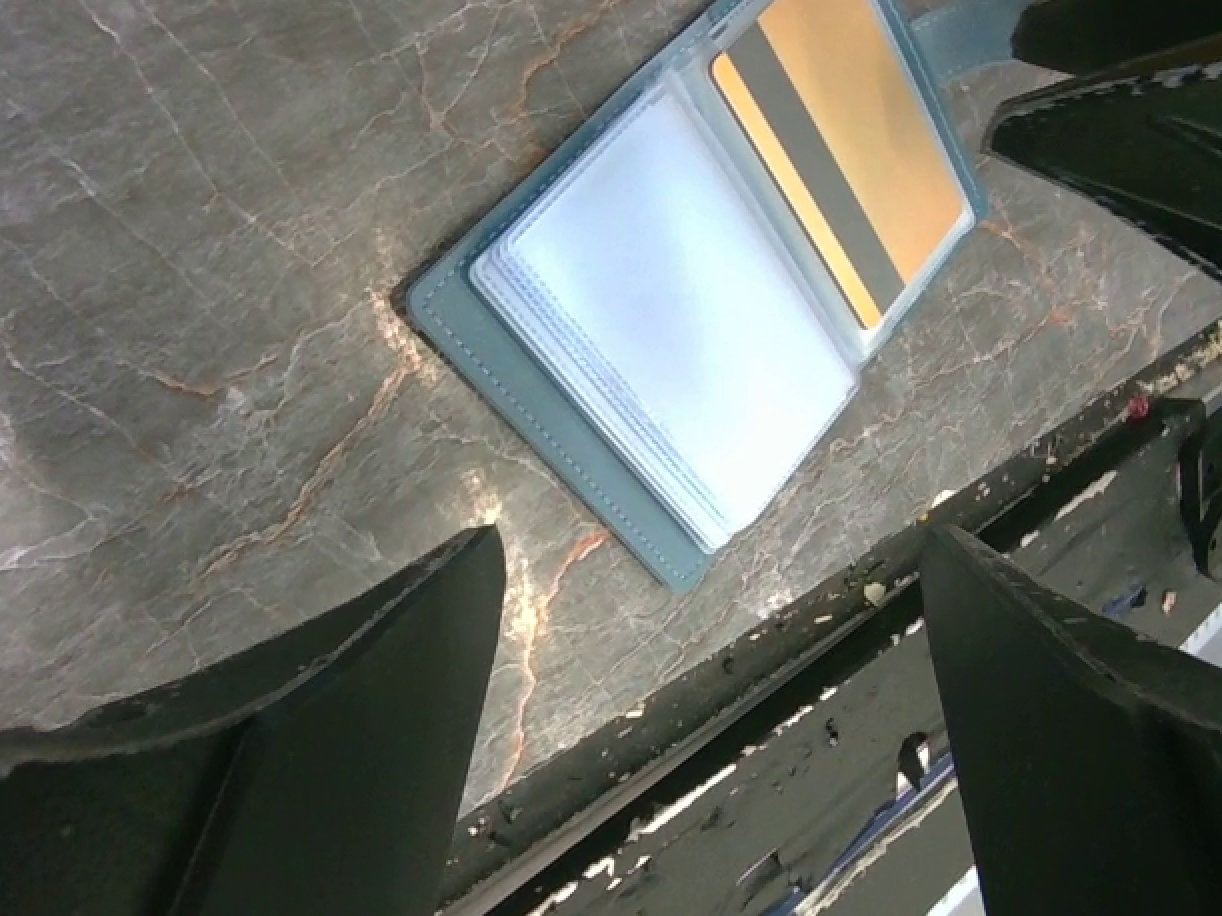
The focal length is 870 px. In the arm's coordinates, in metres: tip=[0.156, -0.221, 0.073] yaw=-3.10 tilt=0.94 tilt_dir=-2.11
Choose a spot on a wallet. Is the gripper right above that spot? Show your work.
Wallet: pixel (663, 307)
Going straight down, the gripper lands at: (545, 490)
Error right in the picture ~ 0.024 m
Error up in the picture ~ 0.042 m
Picture right, in the arm's axes = (cos(yaw), sin(yaw)) = (cos(-3.10), sin(-3.10)) = (-0.999, -0.042)
Picture up, in the arm's axes = (-sin(yaw), cos(yaw)) = (0.042, -0.999)
Move = error right * picture right + error up * picture up = 0.024 * (-0.999, -0.042) + 0.042 * (0.042, -0.999) = (-0.022, -0.043) m
Goal = tip + move = (0.156, -0.221) + (-0.022, -0.043) = (0.134, -0.264) m
Length of the move = sqrt((-0.022)**2 + (-0.043)**2) = 0.048 m
Lined up (within 0.02 m)? 0.048 >= 0.02, so no
